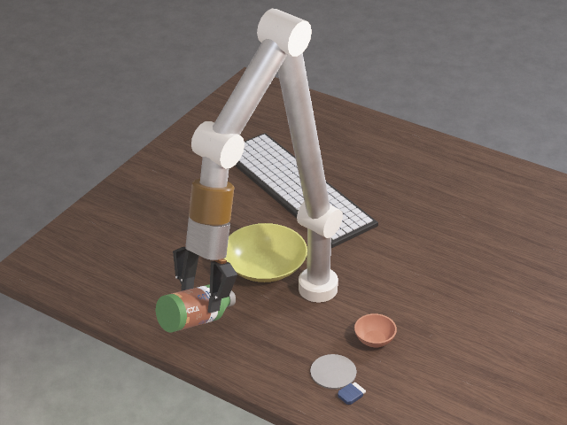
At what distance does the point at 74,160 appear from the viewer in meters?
4.099

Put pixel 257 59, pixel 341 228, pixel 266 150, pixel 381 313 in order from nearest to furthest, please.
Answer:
pixel 257 59 → pixel 381 313 → pixel 341 228 → pixel 266 150

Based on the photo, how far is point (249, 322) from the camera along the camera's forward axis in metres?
2.317

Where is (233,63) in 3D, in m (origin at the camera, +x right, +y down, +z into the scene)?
(-0.201, -0.600, 4.622)

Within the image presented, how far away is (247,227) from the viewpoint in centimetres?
248.5

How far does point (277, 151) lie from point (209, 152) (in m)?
0.821

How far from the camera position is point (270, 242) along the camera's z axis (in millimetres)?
2491

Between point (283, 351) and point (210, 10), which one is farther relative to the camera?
point (210, 10)

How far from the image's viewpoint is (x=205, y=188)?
1.957 meters

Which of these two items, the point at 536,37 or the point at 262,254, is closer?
the point at 262,254

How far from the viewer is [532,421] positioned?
2.111 m

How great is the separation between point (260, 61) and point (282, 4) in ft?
10.378

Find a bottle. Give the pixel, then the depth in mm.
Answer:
[189, 308], 1995 mm

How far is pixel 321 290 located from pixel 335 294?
43 millimetres

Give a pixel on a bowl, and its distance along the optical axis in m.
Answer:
(266,251), 2.482 m

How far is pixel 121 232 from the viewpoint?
2.542 m

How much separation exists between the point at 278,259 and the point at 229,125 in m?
0.589

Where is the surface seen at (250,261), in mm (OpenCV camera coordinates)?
(-71, 105, 2458)

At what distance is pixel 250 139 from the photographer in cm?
279.9
